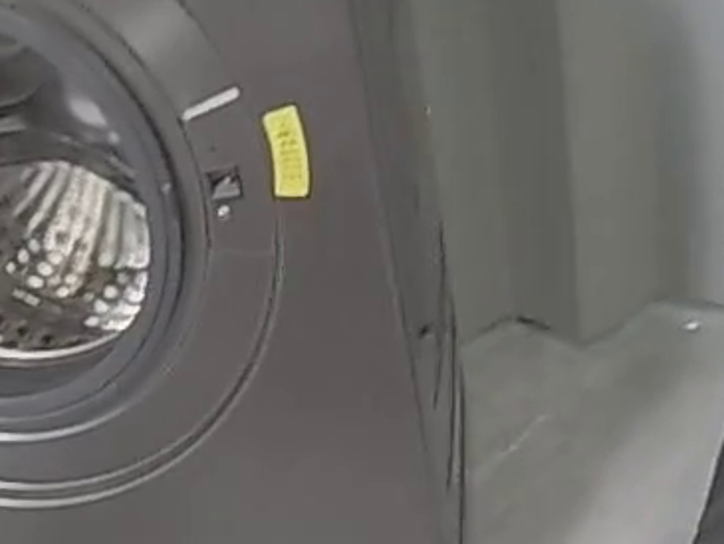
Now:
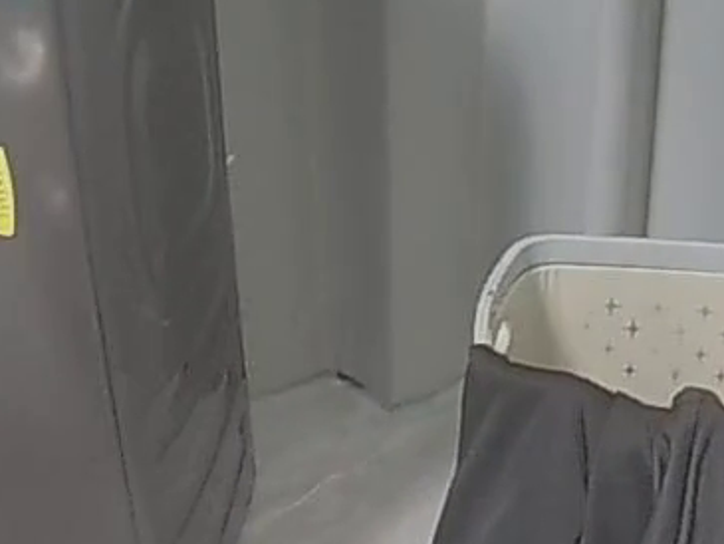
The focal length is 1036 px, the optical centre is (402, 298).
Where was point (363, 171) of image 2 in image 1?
[538, 114]
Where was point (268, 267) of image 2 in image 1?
[448, 219]
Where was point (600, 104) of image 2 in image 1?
out of view
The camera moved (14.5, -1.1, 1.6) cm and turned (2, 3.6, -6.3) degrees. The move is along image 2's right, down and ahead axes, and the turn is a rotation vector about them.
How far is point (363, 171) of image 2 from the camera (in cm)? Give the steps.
Match in image 1: (538, 114)
Lens distortion: small
With the camera's turn undone = (538, 114) rotated by (-2, -3.6, 6.3) degrees = (489, 164)
Parallax in x = 489 - 363 = 126 px
Pixels from centre = 489 - 402 = 87 px
Depth = (focal length · move right - pixels from centre · move ahead) / parallax = (1036 · 14.5 - 87 · 1.6) / 126 = (15022 - 139.2) / 126 = 14882.8 / 126 = 118.1 cm
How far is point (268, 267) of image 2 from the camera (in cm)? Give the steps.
Match in image 1: (448, 219)
Lens distortion: small
With the camera's turn undone = (448, 219) rotated by (-2, -3.6, 6.3) degrees = (389, 257)
Parallax in x = 389 - 268 = 121 px
Pixels from centre = 389 - 402 = -13 px
Depth = (focal length · move right - pixels from centre · move ahead) / parallax = (1036 · 14.5 - (-13) · 1.6) / 121 = (15022 - (-20.8)) / 121 = 15042.8 / 121 = 124.3 cm
